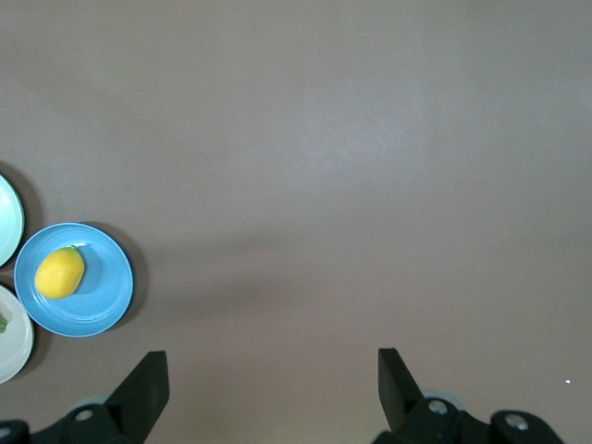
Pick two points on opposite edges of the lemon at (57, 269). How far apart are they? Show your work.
Actual size ≈ 6.7 cm
Edges: (45, 257), (76, 288)
Apparent size = √((76 - 45)² + (288 - 257)²) = 44 px
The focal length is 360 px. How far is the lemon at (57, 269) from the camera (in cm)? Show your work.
Depth = focal length × actual size / apparent size = 360 × 6.7 / 44 = 54.8 cm
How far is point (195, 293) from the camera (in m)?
0.626
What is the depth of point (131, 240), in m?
0.614
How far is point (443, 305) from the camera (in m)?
0.632
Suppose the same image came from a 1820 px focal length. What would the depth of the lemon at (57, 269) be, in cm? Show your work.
Depth = focal length × actual size / apparent size = 1820 × 6.7 / 44 = 277.1 cm
